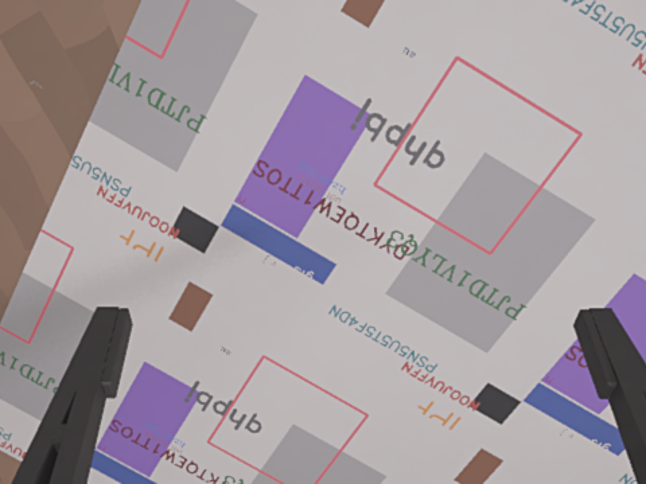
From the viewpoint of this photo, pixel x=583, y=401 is 8.4 in away.
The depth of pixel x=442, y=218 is 7.8 in.
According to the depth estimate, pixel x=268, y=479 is 9.4 in from the camera.
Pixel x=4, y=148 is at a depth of 8.1 in.
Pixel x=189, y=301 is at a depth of 8.5 in.
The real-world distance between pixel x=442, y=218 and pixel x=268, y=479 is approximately 4.4 in.
